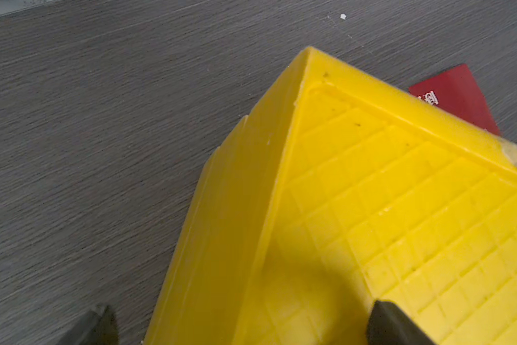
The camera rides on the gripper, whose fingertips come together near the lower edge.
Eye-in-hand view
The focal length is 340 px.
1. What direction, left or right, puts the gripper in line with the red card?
right
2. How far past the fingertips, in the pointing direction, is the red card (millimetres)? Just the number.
329
